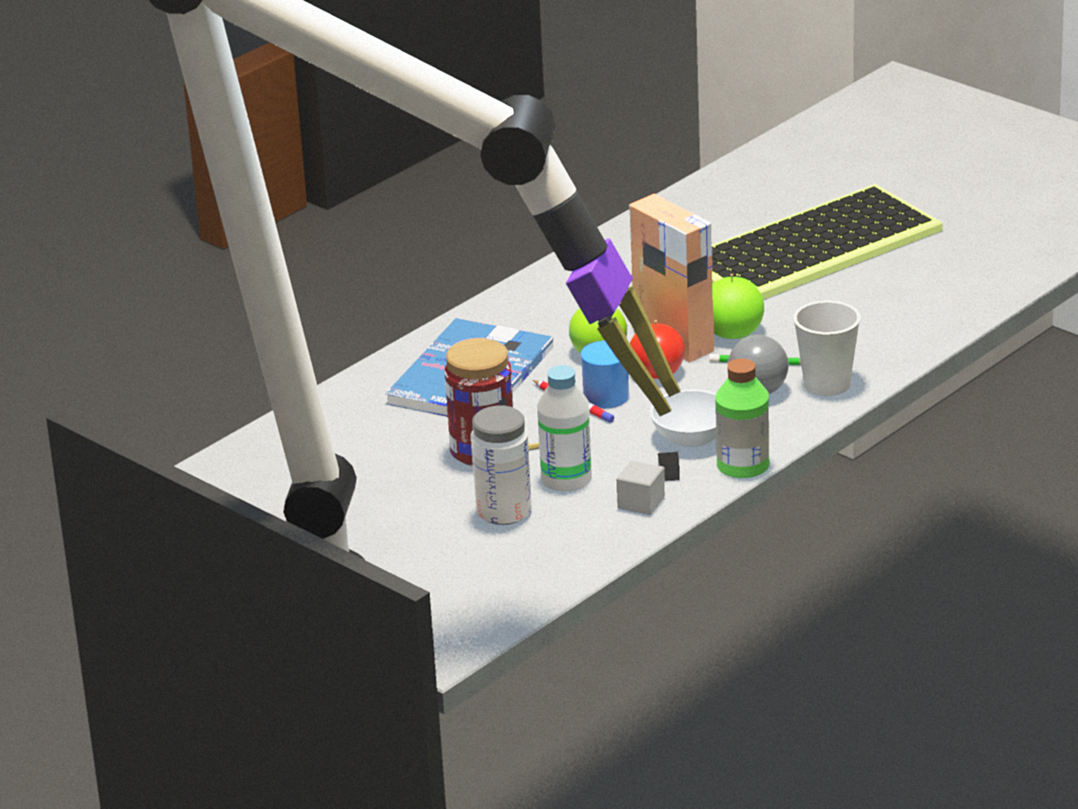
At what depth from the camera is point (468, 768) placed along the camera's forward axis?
483.4 centimetres

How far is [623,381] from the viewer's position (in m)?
3.904

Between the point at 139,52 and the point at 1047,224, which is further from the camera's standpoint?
the point at 139,52

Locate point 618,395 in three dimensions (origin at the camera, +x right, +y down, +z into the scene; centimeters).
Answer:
(8.9, -1.1, 390.6)

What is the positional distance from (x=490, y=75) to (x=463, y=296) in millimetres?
662

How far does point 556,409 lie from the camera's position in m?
3.721

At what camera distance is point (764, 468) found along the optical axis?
3.782m

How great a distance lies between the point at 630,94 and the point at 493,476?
3021mm

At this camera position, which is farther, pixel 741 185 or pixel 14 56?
pixel 14 56

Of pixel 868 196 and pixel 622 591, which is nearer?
pixel 622 591

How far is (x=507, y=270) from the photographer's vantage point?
19.857ft

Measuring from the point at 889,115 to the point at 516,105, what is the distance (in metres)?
1.234

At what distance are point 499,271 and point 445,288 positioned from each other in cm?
10.5

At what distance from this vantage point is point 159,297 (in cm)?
602.4

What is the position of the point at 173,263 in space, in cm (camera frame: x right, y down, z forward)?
(-64.1, -24.7, 612.8)

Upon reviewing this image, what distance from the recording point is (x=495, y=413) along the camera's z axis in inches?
145.12

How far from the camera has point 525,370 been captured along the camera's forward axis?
3972 millimetres
